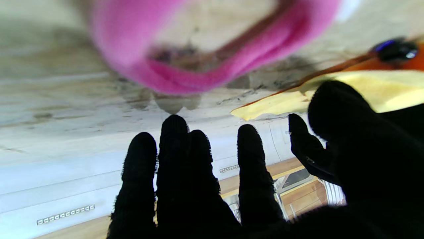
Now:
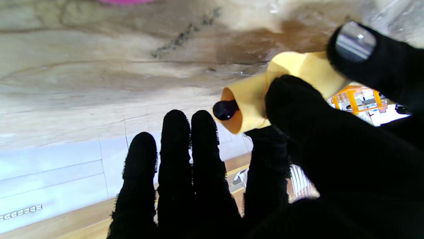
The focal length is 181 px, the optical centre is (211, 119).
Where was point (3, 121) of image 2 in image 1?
[77, 143]
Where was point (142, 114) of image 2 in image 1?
hidden
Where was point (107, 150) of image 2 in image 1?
hidden
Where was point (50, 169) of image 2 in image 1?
[101, 173]
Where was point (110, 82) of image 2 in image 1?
hidden
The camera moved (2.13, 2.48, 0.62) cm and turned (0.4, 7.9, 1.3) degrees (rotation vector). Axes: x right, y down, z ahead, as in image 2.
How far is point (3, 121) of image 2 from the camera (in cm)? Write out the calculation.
Match in image 1: (77, 143)
Lens distortion: too large to triangulate
Depth by eye ≈ 14.3 cm
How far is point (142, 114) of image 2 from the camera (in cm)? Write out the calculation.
Match in image 1: hidden, so can't triangulate
Depth by eye ≈ 21.8 cm
